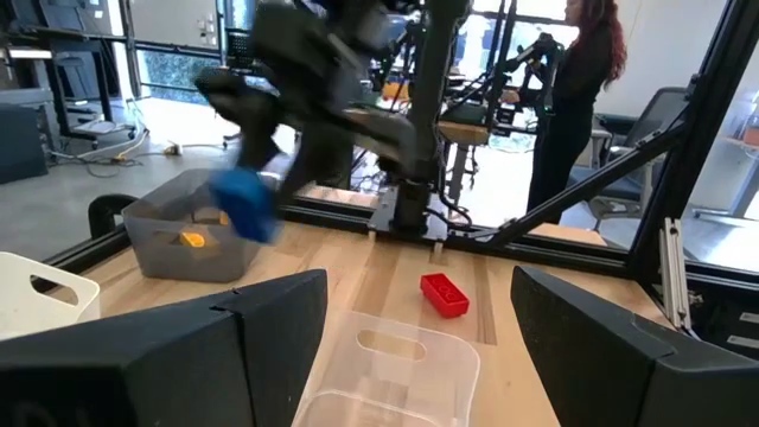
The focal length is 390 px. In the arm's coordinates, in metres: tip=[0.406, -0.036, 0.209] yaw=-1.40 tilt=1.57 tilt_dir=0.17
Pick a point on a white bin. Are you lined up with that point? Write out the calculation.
White bin: at (32, 313)
Where the gripper would land, going straight down: below the image
Error right in the image ≈ -0.303 m
Error up in the image ≈ 0.190 m
Image right, in the arm's axes = (cos(yaw), sin(yaw)) = (cos(-1.40), sin(-1.40)) = (0.170, -0.985)
Image up, in the arm's axes = (-sin(yaw), cos(yaw)) = (0.985, 0.170)
Move = error right × image right + error up × image up = -0.303 × (0.170, -0.985) + 0.190 × (0.985, 0.170) = (0.136, 0.331) m
Goal = tip + move = (0.406, -0.036) + (0.136, 0.331) = (0.542, 0.295) m
Length of the move = √(0.136² + 0.331²) = 0.358 m
Lined up (within 0.02 m)? 0.358 ≥ 0.02, so no
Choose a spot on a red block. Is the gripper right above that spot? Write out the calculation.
Red block: at (448, 300)
Where the gripper would land, going straight down: below the image
Error right in the image ≈ 0.094 m
Error up in the image ≈ 0.308 m
Image right, in the arm's axes = (cos(yaw), sin(yaw)) = (cos(-1.40), sin(-1.40)) = (0.170, -0.985)
Image up, in the arm's axes = (-sin(yaw), cos(yaw)) = (0.985, 0.170)
Move = error right × image right + error up × image up = 0.094 × (0.170, -0.985) + 0.308 × (0.985, 0.170) = (0.319, -0.040) m
Goal = tip + move = (0.406, -0.036) + (0.319, -0.040) = (0.725, -0.076) m
Length of the move = √(0.319² + (-0.040)²) = 0.321 m
Lined up (within 0.02 m)? 0.321 ≥ 0.02, so no
